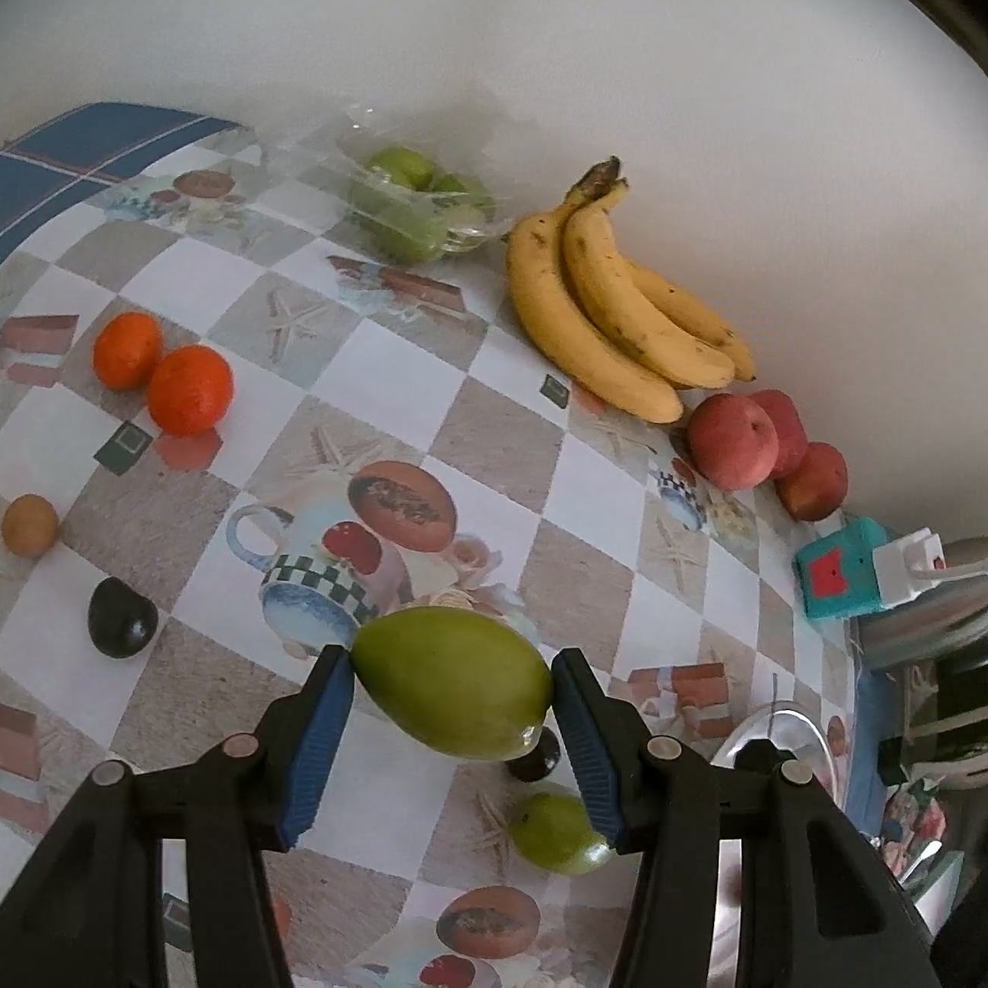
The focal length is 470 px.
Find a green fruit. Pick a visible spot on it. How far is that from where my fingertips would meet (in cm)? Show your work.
Where the fingertips would meet: at (446, 654), depth ~ 13.1 cm
Green fruit: at (454, 683), depth ~ 10.2 cm
Ahead = object depth - fingertip depth = 10.2 - 13.1 = -2.9 cm
Right of the fingertips ~ 0.2 cm
Down from the fingertips ~ -0.1 cm
Distance = sqrt(ahead**2 + right**2 + down**2) = sqrt((-2.9)**2 + 0.2**2 + (-0.1)**2) = 2.9 cm
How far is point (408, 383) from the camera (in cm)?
23.7
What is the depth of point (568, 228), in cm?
24.8
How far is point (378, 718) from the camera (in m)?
0.177
